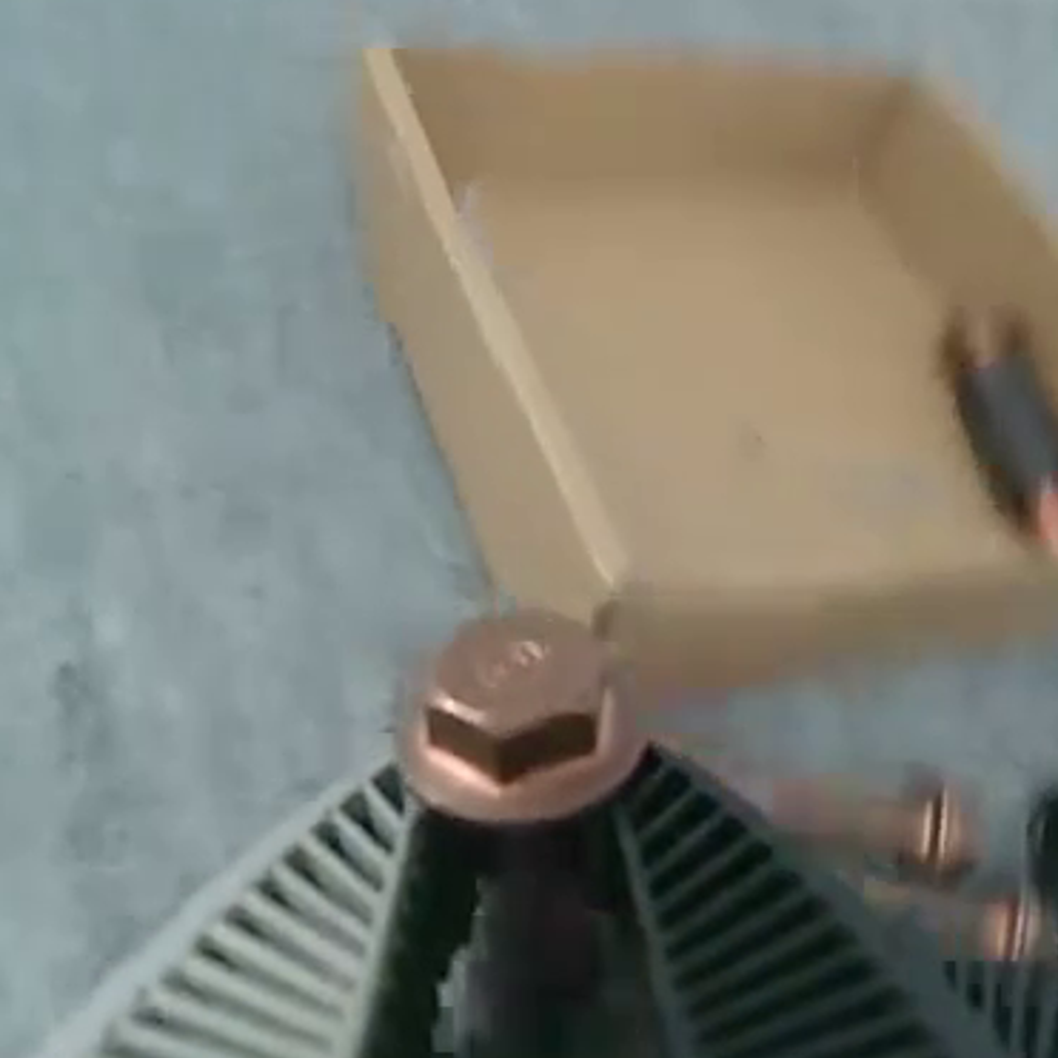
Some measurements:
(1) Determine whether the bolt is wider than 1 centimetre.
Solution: Yes
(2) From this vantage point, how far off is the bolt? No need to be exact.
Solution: About 11 centimetres
